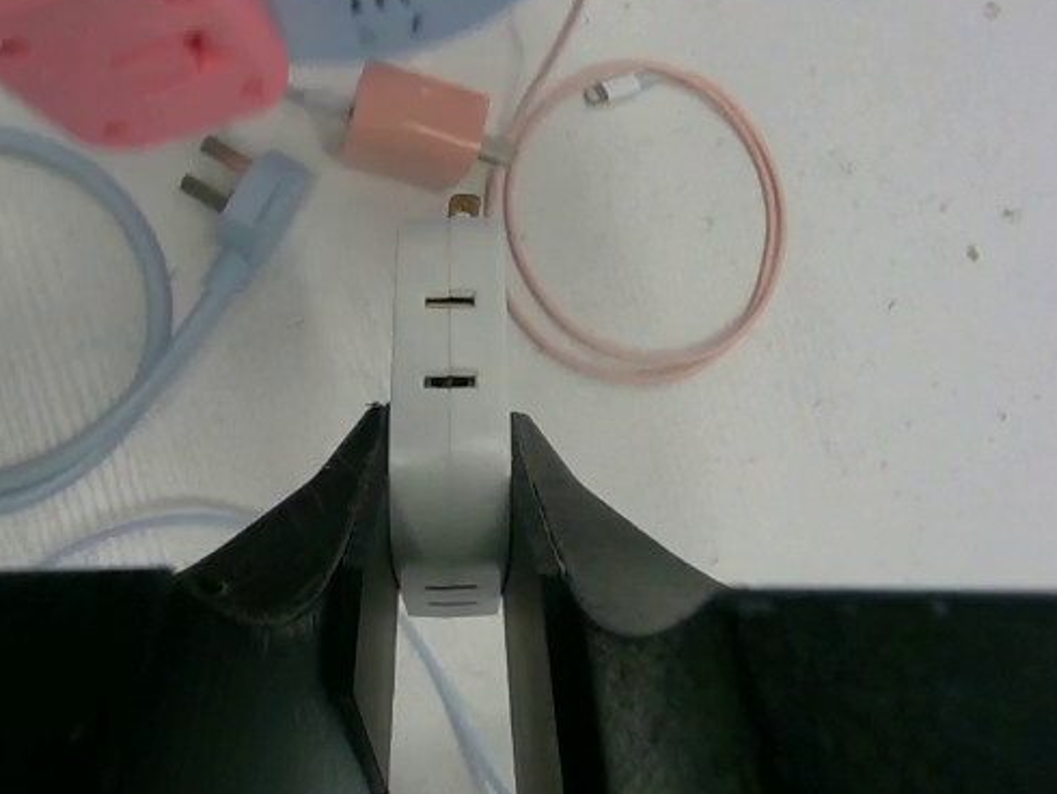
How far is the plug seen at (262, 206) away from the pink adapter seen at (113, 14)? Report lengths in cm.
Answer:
10.1
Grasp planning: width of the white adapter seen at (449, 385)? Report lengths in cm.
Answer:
1.6
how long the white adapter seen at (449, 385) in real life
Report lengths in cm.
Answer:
6.0
